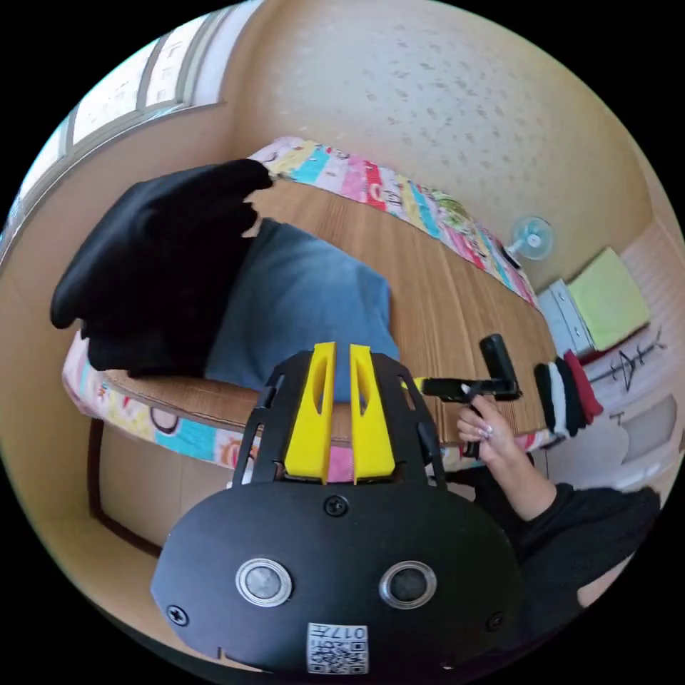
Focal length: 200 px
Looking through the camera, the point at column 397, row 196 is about 85.3 cm away.
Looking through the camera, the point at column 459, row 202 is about 115.0 cm away.
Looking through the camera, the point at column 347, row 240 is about 55.8 cm away.
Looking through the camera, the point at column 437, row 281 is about 63.1 cm away.
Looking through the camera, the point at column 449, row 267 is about 71.5 cm away.
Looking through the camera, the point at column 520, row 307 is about 92.3 cm away.
